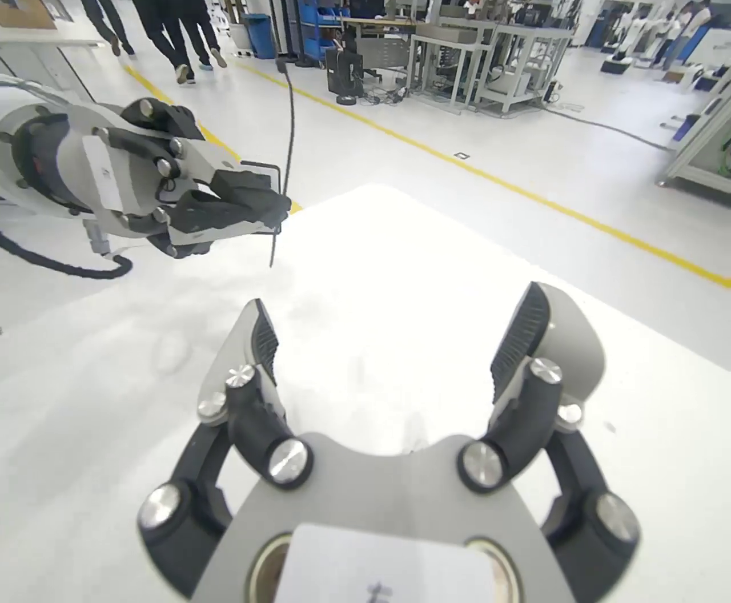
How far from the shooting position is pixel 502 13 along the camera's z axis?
9.623 feet

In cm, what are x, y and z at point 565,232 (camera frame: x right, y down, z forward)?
(119.4, -33.0, 169.9)

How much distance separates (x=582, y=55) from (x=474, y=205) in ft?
20.224

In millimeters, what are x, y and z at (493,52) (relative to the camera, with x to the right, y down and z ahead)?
(1251, -2723, 3014)

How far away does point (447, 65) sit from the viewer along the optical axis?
3557 mm

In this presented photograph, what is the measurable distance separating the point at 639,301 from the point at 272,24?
5831 millimetres

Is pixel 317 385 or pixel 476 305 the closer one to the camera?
pixel 317 385

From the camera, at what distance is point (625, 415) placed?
274 mm

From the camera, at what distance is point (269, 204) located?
14.2cm

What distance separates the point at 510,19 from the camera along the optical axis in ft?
9.575

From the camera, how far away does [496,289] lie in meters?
0.387

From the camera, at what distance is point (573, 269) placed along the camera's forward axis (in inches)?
58.01

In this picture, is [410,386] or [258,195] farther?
[410,386]

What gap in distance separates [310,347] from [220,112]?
339.6 cm

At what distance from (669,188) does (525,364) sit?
130.88 inches

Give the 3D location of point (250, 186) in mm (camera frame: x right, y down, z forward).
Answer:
(-73, -51, 134)

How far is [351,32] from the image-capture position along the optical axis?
124.58 inches

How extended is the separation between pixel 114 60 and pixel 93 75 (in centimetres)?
88.8

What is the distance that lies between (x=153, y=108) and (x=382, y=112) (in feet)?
11.609

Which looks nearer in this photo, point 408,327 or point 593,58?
point 408,327

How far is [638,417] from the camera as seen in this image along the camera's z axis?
27.4cm

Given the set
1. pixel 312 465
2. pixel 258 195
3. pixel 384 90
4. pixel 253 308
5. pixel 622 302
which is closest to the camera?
pixel 312 465

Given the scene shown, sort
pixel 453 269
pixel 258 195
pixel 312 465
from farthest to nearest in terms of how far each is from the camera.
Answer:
pixel 453 269, pixel 258 195, pixel 312 465
